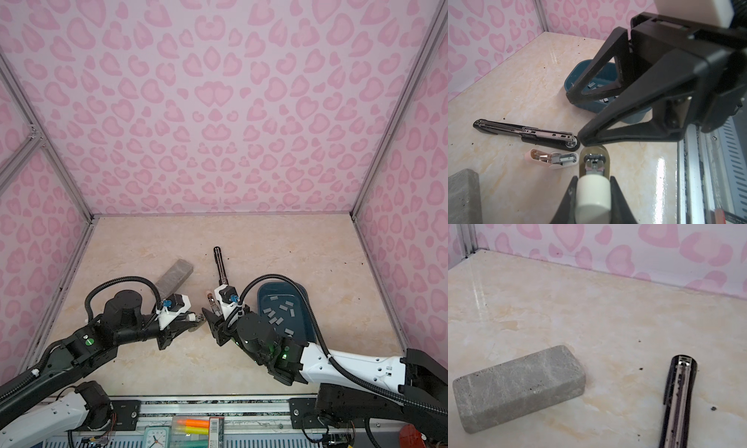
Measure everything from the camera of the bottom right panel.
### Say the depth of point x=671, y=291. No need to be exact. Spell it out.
sixty-one centimetres

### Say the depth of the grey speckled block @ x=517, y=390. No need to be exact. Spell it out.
thirty-six centimetres

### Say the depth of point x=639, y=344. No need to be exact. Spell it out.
forty-nine centimetres

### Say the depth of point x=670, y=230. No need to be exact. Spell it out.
sixty-two centimetres

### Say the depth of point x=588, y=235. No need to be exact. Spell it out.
sixty-eight centimetres

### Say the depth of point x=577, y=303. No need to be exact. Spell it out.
fifty-eight centimetres

